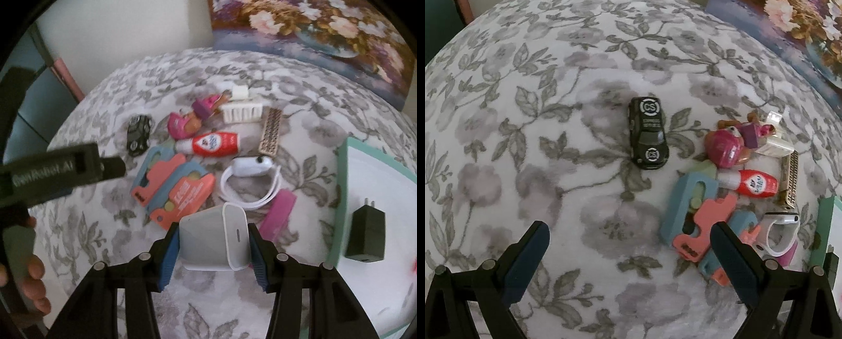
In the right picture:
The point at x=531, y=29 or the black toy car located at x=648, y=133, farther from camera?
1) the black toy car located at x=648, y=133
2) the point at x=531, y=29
2) the point at x=531, y=29

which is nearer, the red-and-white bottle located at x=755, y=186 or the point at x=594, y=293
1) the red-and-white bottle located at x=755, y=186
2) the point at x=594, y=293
2) the point at x=594, y=293

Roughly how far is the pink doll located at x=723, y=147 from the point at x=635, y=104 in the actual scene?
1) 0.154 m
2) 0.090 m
2) 0.090 m

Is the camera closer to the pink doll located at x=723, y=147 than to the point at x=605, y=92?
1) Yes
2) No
1) Yes

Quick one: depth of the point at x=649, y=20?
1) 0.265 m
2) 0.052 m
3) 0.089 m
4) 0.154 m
1) 0.265 m

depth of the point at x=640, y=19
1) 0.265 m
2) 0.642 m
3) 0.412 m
1) 0.265 m

